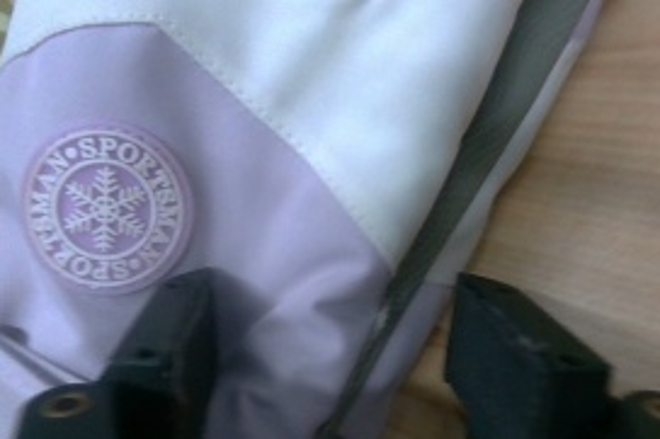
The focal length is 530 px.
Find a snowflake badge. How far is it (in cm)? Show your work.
Location: (105, 209)
Endpoints: (27, 208), (190, 208)
Span in pixels = 190 - 27 = 163 px
True span ≈ 3.2 cm
Distance from the camera = focal length * true span / span in pixels = 530 * 3.2 / 163 = 10.4 cm
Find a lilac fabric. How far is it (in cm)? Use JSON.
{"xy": [253, 146], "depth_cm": 9.9}
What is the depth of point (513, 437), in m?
0.07
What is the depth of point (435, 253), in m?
0.11
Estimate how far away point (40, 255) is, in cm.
10.6
